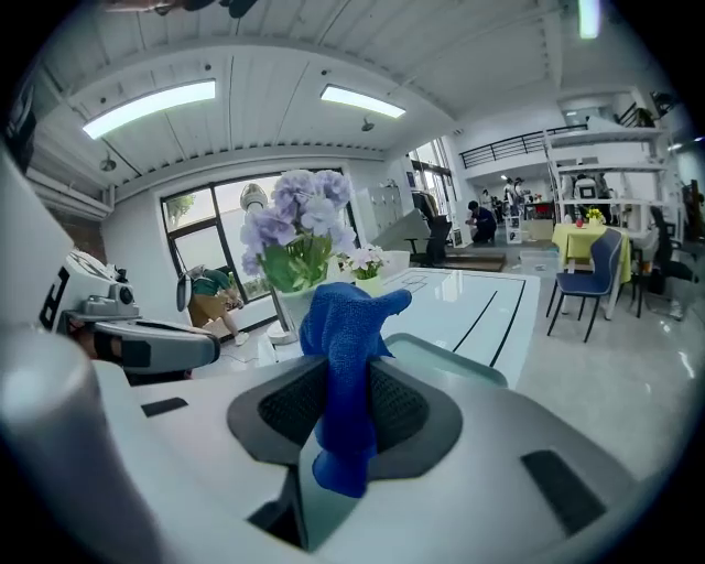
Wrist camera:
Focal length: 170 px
<question>Estimate, in the real 3D scene, the distance from the flowers at pixel <295, 225> to the cloth at pixel <347, 364>. Answer in a sentence.</question>
<answer>Measured in 3D, the distance from the flowers at pixel <295, 225> to the cloth at pixel <347, 364> is 0.11 meters.</answer>
<question>Can you tell if the cloth at pixel <347, 364> is more than 0.04 meters away from the camera? Return a boolean.</question>
<answer>True</answer>
<question>Distance from the surface at <411, 201> to the surface at <301, 138>? Answer in a sentence.</question>
<answer>distance from the surface at <301, 138> to the surface at <411, 201> is roughly 2.73 meters</answer>
<question>How far do you reckon the surface at <357, 342> is from the surface at <289, 140>? Answer in a sentence.</question>
<answer>As the crow flies, the surface at <357, 342> to the surface at <289, 140> is 3.40 meters.</answer>
<question>Distance of the flowers at pixel <295, 225> from the lens? Answer in a sentence.</question>
<answer>Relative to the camera, the flowers at pixel <295, 225> sits at a depth of 0.13 meters.</answer>
<question>Work out how far the surface at <289, 140> is from the camera's viewpoint. Answer in a sentence.</question>
<answer>The z-distance from the camera to the surface at <289, 140> is 2.27 meters.</answer>
<question>What's the distance to the surface at <301, 138> from the camera position? Answer in a sentence.</question>
<answer>The distance between the lens and the surface at <301, 138> is 2.31 meters.</answer>
<question>Next, the distance between the surface at <396, 137> and the surface at <240, 216>. Answer in a sentence.</question>
<answer>The surface at <396, 137> and the surface at <240, 216> sit about 3.51 meters from each other.</answer>
